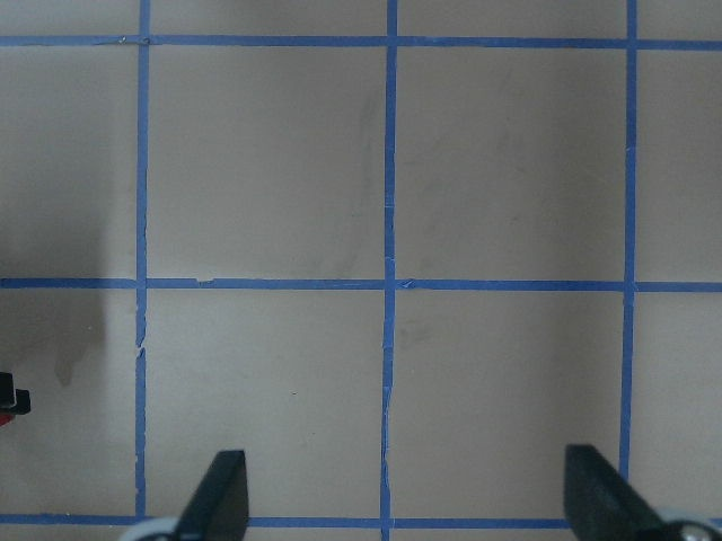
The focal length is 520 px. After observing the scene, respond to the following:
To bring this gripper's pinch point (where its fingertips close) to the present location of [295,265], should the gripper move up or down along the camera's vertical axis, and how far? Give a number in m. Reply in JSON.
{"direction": "up", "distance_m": 0.064}

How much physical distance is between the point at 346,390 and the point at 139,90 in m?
0.36

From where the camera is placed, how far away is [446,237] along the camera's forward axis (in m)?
0.51

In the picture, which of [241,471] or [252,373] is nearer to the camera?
[241,471]

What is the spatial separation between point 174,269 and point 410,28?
32.9 centimetres

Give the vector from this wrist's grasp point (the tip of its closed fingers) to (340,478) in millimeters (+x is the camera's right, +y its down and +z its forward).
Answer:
(-34, 147, 360)

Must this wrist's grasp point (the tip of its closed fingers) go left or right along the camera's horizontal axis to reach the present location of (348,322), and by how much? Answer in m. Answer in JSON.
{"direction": "left", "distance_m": 0.026}

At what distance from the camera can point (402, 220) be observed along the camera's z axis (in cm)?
51.4

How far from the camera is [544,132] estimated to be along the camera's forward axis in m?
0.51

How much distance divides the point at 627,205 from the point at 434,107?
0.21 meters

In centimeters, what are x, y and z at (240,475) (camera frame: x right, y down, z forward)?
(-3.3, 5.4, 14.0)

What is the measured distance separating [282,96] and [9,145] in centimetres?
27.1

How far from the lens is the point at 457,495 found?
1.709 ft

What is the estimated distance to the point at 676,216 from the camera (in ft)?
1.69

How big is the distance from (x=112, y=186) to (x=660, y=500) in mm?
627

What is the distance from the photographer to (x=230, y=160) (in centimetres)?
51.1

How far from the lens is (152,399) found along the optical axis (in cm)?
51.7

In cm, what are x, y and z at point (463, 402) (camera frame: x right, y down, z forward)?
(10.0, 13.0, 51.9)

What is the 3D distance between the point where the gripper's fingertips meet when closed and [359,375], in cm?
36.0

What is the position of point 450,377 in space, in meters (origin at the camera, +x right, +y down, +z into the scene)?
(0.087, 0.104, 0.518)

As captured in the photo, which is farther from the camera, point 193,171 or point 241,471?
point 193,171

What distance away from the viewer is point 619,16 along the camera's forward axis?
50.9cm

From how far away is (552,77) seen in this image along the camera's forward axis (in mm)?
510

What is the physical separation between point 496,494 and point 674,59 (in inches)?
18.24
